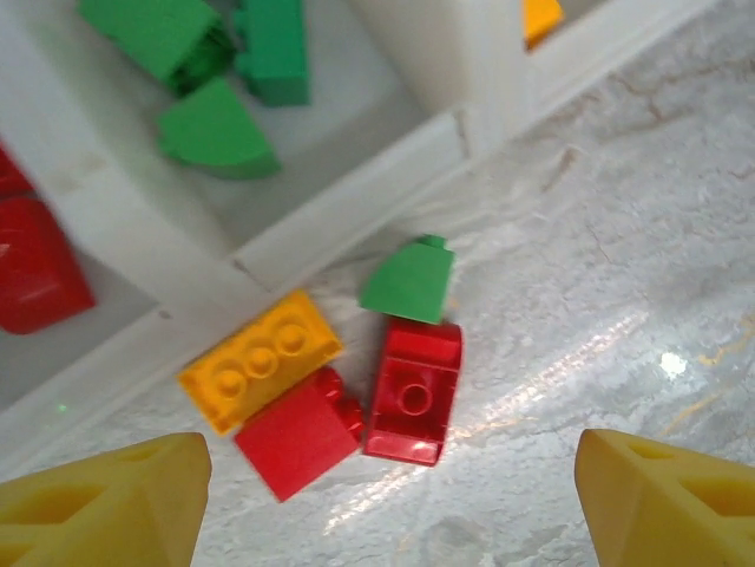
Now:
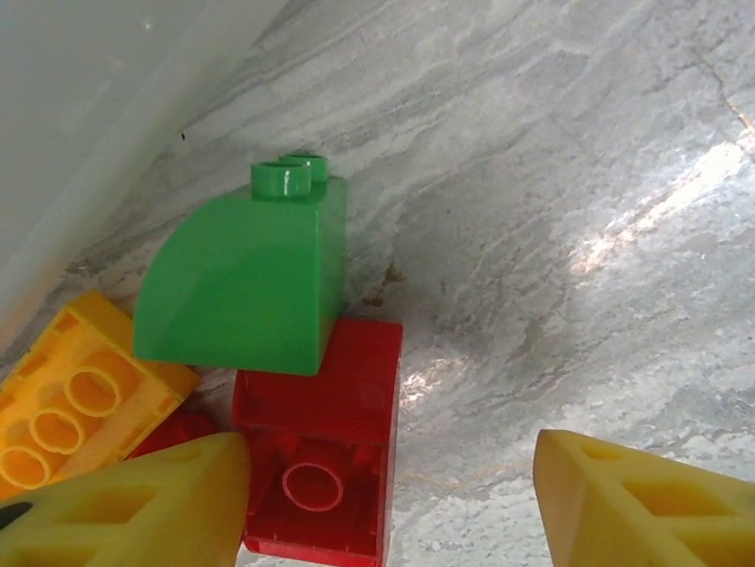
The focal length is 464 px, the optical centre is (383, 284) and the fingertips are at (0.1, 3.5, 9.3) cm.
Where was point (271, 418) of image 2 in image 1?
[405, 354]
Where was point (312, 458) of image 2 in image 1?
[417, 382]
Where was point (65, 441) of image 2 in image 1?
[263, 369]
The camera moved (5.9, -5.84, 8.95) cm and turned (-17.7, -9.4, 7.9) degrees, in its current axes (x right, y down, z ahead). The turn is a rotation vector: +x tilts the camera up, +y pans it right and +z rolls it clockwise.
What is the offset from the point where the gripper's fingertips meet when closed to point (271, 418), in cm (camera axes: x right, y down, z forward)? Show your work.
Same point in image 1: (405, 354)
Lens distortion: small
With the camera's turn undone = (405, 354) rotated by (17.7, 9.4, -7.9) degrees = (483, 200)
Disparity in y = 200 − 418 = -218 px
Pixels from centre = 200 − 284 = -84 px
Depth = (focal length × move down − pixels from centre × move ahead) / disparity = (464 × (-5.84) − (-84) × 8.95) / (-218) = (-2709.76 − (-751.8)) / (-218) = -1957.96 / (-218) = 9.0 cm
Right of the camera = (x − centre x) × depth / focal length = (271 − 383) × 9.0 / 464 = -2.2 cm
Down from the camera = (y − centre y) × depth / focal length = (418 − 284) × 9.0 / 464 = 2.6 cm
Offset = (right, down, depth) − fingertips = (-2.2, 2.6, 9.0) − (0.1, 3.5, 9.3) = (-2.3, -0.9, -0.3) cm
Would closing now pinch that exact spot? maybe
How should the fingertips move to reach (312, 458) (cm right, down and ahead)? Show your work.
Same point in image 1: (417, 382)
Lens distortion: small
With the camera's turn undone = (417, 382) rotated by (17.7, 9.4, -7.9) degrees = (498, 227)
Disparity in y = 227 − 458 = -231 px
Pixels from centre = 227 − 284 = -57 px
Depth = (focal length × move down − pixels from centre × move ahead) / disparity = (464 × (-5.84) − (-57) × 8.95) / (-231) = (-2709.76 − (-510.15)) / (-231) = -2199.61 / (-231) = 9.5 cm
Right of the camera = (x − centre x) × depth / focal length = (312 − 383) × 9.5 / 464 = -1.5 cm
Down from the camera = (y − centre y) × depth / focal length = (458 − 284) × 9.5 / 464 = 3.6 cm
Offset = (right, down, depth) − fingertips = (-1.5, 3.6, 9.5) − (0.1, 3.5, 9.3) = (-1.6, 0.1, 0.2) cm
Would closing now pinch that exact spot? yes
